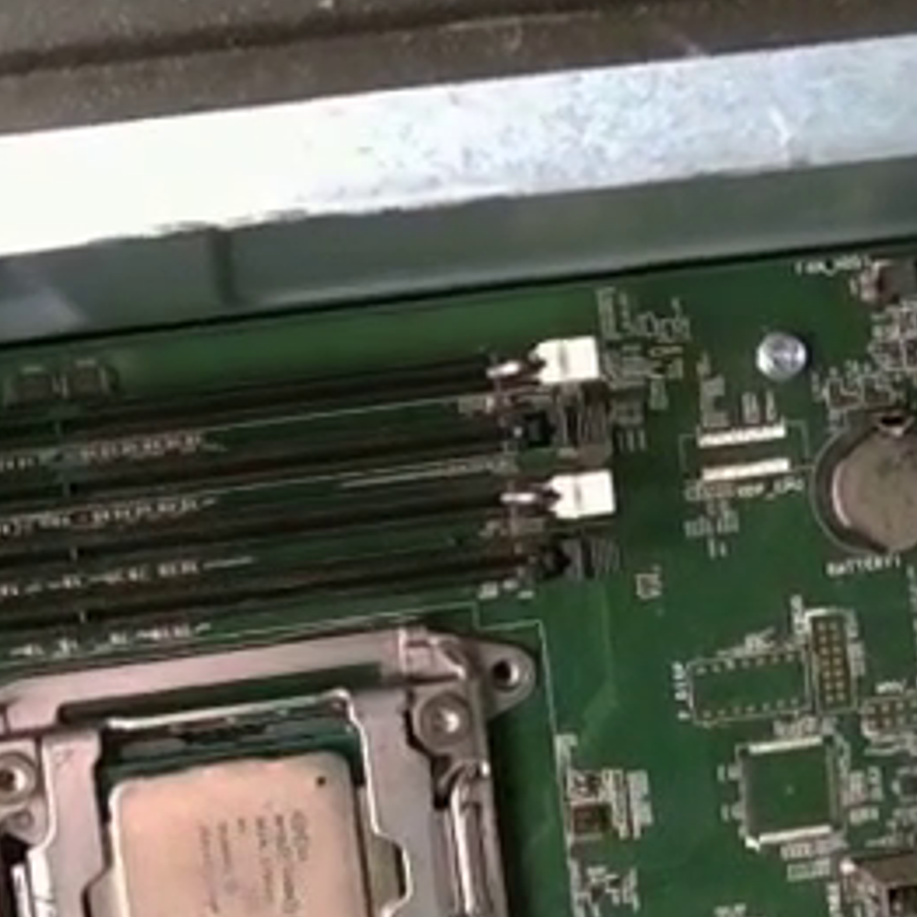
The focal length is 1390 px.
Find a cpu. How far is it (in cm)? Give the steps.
Location: (243, 887)
Edges: (97, 913), (364, 880)
Size in the image = sqrt((364 - 97)^2 + (913 - 880)^2) = 269 px
Actual size: about 4.3 cm
Distance from the camera = focal length * actual size / size in the image = 1390 * 4.3 / 269 = 22.2 cm
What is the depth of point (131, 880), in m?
0.219
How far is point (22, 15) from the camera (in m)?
0.075
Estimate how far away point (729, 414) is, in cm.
23.0
